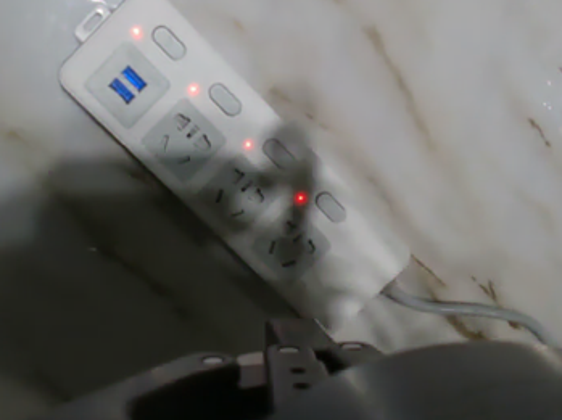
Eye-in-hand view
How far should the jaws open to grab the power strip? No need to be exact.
Roughly 7 cm.
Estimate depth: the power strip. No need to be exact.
Roughly 38 cm.
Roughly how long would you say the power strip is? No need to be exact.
Roughly 22 cm.
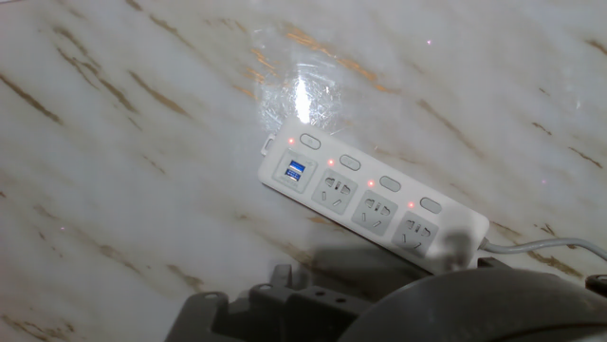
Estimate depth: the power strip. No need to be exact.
Roughly 40 cm.
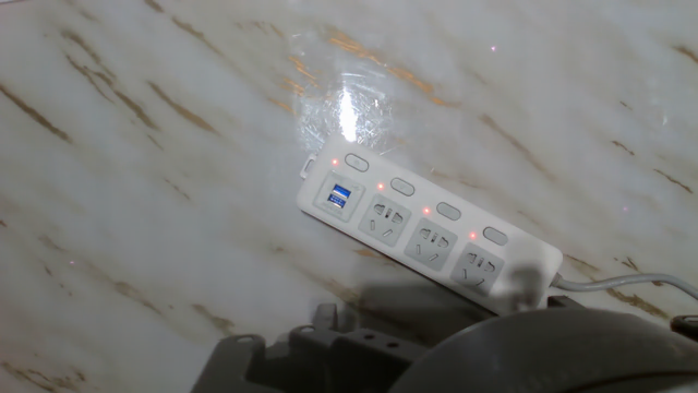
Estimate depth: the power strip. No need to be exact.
Roughly 40 cm.
